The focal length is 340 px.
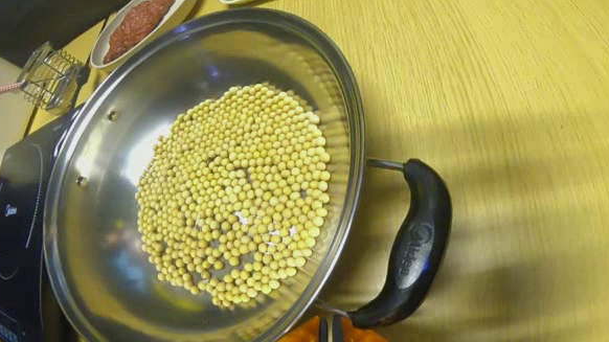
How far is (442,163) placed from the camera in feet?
0.688

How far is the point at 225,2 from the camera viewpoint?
13.66 inches

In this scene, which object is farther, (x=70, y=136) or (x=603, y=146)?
(x=70, y=136)

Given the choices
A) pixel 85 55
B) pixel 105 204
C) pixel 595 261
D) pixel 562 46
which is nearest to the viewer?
pixel 595 261

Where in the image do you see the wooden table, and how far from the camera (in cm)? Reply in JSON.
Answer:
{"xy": [548, 143], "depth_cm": 18.6}

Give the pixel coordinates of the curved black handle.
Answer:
(412, 243)

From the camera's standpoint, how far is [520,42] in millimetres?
220

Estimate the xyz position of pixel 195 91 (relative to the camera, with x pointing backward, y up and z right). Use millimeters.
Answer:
(-278, 80, -97)

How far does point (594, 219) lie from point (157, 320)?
12.17 inches

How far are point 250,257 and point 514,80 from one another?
0.244m

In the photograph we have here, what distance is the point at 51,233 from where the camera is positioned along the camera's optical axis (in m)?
0.225

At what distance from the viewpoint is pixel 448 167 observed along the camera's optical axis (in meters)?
0.207

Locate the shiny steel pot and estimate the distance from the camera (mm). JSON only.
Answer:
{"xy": [203, 196], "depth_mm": 243}

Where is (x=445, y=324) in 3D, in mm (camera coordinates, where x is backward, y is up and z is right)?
(-170, -105, 85)

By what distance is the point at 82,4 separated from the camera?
1.612 ft

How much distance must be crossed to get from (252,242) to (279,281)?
0.118ft

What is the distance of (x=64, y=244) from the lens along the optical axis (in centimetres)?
22.7

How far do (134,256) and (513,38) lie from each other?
381mm

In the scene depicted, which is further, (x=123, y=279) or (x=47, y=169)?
(x=47, y=169)

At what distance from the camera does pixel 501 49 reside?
22.4 centimetres
